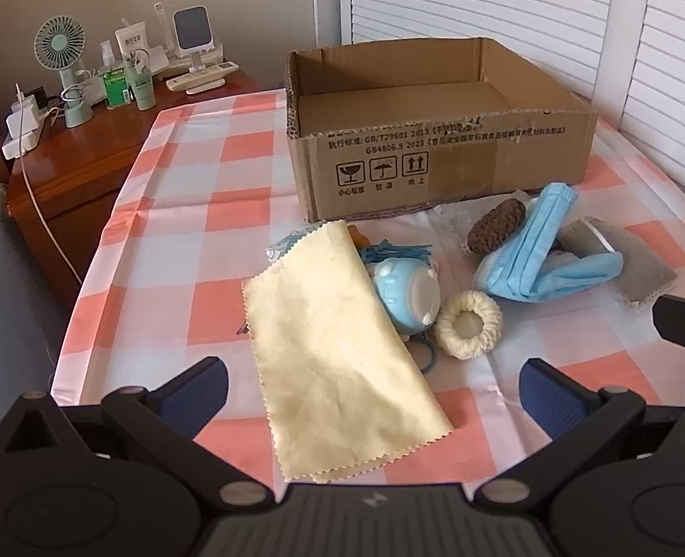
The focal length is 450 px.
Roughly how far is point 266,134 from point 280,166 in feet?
0.239

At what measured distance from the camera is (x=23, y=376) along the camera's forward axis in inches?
18.17

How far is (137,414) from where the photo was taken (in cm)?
8.3

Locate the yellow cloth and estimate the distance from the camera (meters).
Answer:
[332, 339], 0.257 meters

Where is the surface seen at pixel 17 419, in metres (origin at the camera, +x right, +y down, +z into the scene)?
(-0.068, 0.030, 0.072)

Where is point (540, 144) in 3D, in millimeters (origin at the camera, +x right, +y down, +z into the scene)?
(159, -108, 323)

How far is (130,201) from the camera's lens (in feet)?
1.284

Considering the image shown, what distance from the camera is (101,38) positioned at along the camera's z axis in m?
0.785

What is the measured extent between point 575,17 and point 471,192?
401 mm

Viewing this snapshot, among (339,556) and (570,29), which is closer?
(339,556)

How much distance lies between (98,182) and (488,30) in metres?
0.685

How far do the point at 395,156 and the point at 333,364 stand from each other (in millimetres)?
158

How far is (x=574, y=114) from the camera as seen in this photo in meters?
0.307

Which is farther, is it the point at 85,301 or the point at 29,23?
the point at 29,23

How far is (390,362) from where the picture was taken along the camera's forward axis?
0.776 feet

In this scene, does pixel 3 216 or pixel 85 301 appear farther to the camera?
pixel 3 216

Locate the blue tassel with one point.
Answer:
(398,252)

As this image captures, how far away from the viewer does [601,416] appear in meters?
0.077

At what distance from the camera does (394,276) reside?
245 millimetres
